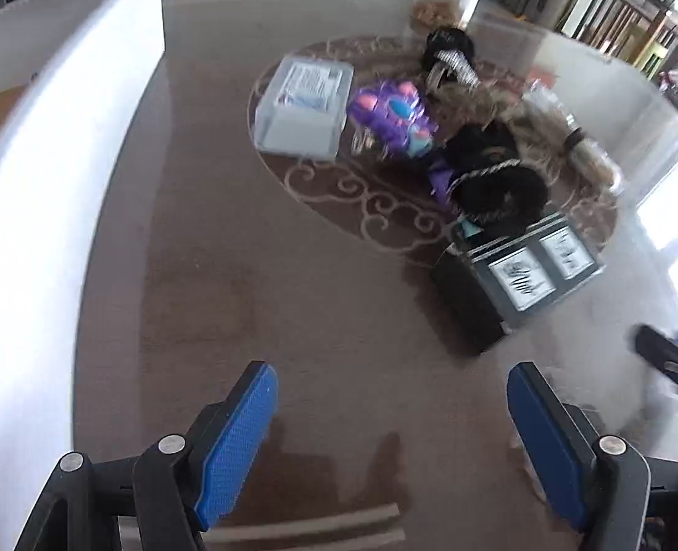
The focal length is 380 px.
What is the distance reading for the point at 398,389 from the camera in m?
0.186

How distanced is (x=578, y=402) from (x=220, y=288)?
22.3cm

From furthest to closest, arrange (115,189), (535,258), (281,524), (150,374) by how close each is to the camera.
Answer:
1. (115,189)
2. (535,258)
3. (150,374)
4. (281,524)

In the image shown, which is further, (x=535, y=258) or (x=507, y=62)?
(x=507, y=62)

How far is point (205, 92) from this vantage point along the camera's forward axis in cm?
28.5

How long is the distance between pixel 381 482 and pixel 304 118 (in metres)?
0.215

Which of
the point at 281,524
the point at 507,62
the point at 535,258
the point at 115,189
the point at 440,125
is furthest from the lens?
the point at 507,62

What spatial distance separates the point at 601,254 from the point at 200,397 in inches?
11.97

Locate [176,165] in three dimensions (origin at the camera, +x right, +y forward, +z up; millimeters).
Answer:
(-115, 240, 75)

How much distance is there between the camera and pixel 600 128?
37.0 centimetres

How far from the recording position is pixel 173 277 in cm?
20.0

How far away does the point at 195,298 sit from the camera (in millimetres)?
196

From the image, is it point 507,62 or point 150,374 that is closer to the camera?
point 150,374

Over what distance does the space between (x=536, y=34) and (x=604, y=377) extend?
0.615m

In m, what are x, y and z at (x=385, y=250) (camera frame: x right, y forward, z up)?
(0.028, 0.227, 0.015)

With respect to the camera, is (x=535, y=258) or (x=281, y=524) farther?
(x=535, y=258)

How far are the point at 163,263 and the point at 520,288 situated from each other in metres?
0.199

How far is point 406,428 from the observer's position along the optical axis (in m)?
0.176

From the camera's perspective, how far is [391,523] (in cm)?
15.1

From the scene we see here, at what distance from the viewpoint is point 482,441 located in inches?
6.90

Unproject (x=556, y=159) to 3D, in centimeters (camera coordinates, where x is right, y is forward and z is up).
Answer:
(20.6, 30.9, 11.2)

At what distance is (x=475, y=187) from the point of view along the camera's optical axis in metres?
0.193

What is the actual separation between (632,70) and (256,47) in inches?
31.80
